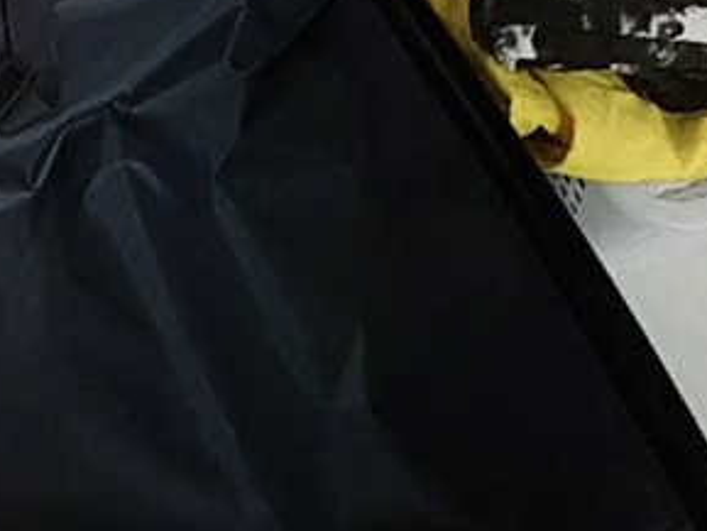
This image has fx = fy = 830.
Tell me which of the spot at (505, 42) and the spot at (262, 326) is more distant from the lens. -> spot at (262, 326)
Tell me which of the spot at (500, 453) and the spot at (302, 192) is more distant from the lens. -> spot at (302, 192)
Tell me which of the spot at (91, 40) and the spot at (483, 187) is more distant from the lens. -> spot at (91, 40)
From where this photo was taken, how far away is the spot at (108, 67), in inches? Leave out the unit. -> 14.8
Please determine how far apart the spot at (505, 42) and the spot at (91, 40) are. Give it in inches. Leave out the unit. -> 7.5
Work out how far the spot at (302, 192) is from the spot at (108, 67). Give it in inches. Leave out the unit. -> 4.4
